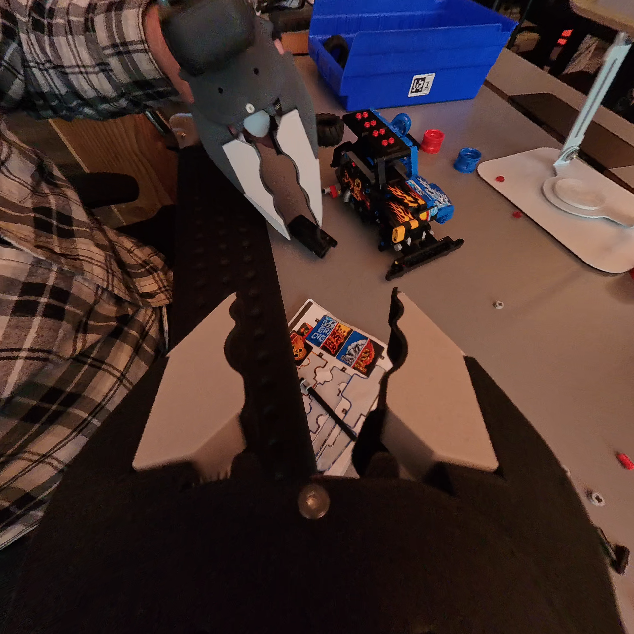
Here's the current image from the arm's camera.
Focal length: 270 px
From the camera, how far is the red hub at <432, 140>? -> Close to 40 cm.
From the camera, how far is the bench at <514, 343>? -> Close to 25 cm.
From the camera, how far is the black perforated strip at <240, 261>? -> Close to 26 cm.
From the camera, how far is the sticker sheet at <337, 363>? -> Close to 23 cm.
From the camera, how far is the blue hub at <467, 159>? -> Close to 37 cm.
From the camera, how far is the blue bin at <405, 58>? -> Close to 42 cm.
